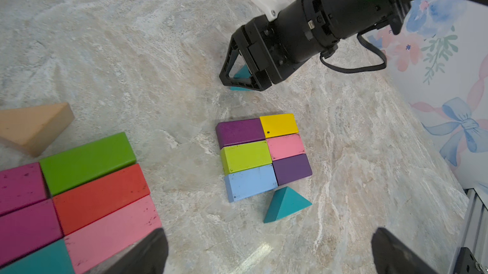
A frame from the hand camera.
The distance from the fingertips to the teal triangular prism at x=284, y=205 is 157 millimeters.
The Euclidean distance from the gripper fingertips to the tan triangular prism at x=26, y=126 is 200 millimeters.
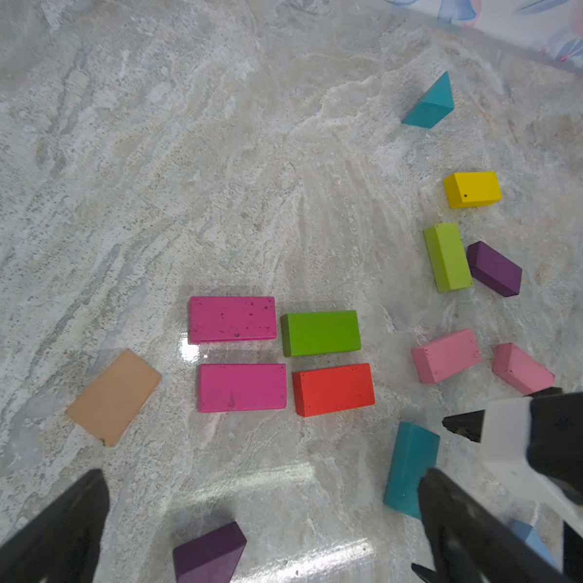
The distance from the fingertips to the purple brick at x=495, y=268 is 329 millimeters.
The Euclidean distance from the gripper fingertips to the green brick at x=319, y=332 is 157 millimeters.
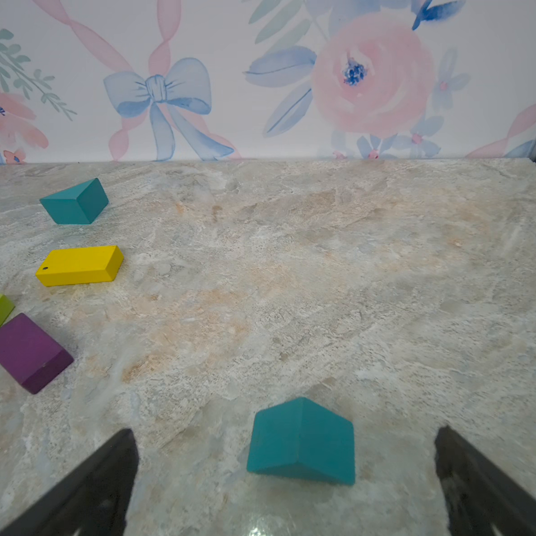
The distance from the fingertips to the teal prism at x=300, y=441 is 57 millimeters.
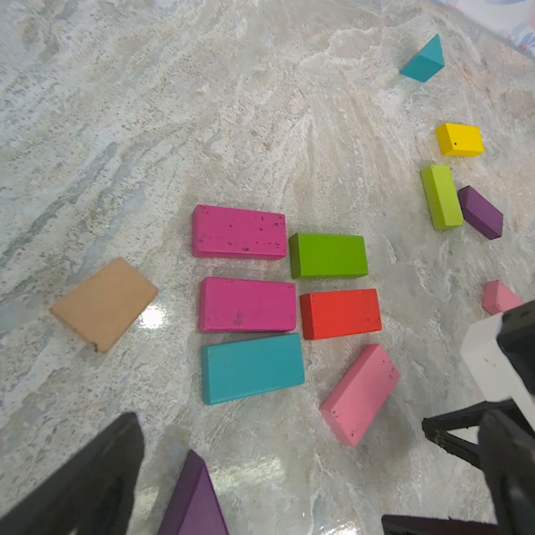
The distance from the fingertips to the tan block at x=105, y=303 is 125 millimeters.
